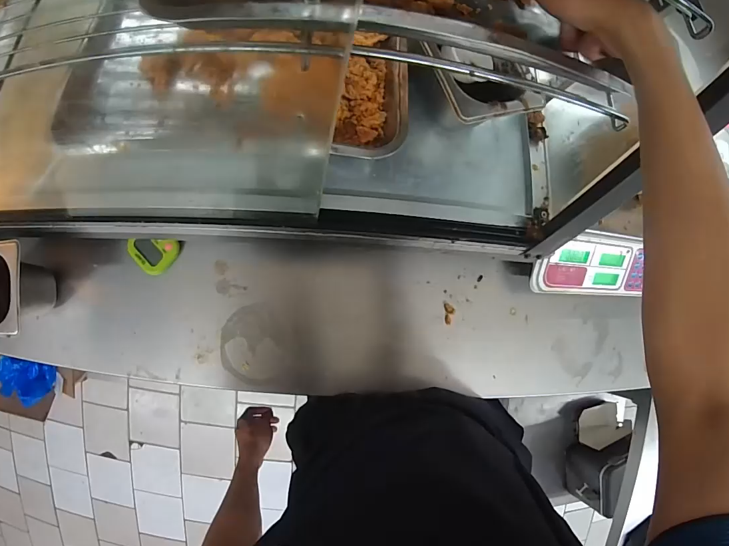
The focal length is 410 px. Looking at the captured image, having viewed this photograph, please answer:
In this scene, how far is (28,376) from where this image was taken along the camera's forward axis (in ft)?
2.712

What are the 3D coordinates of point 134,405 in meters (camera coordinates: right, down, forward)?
(-0.761, 0.427, 1.145)

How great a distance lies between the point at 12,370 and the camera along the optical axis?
2.567 feet

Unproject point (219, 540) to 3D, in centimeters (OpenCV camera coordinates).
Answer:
(-18.9, 33.8, 41.8)

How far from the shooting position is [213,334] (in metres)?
0.510

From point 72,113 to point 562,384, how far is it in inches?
30.78

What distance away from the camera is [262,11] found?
0.644 ft

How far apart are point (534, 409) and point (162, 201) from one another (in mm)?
1283

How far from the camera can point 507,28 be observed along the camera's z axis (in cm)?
26.7

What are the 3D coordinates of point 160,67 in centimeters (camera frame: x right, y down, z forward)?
(-23.3, -23.5, 38.2)

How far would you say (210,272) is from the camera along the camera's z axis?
20.36 inches

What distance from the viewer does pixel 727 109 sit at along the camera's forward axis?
18.9 centimetres

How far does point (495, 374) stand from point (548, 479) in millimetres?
999

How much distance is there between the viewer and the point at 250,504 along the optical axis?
50.2 cm

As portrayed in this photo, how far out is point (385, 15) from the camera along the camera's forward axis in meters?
0.213
